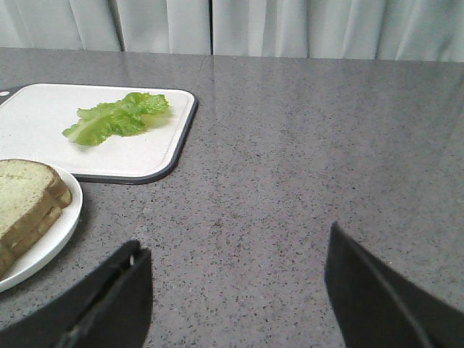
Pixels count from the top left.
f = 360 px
- Seen from the wrist camera, if the arm fetches the lettuce and brings it back to the gripper's starting point, is the trip back a move to the left?
- No
- To bring the lettuce within the gripper's grasp, should the gripper travel toward the camera image's left side?
- Yes
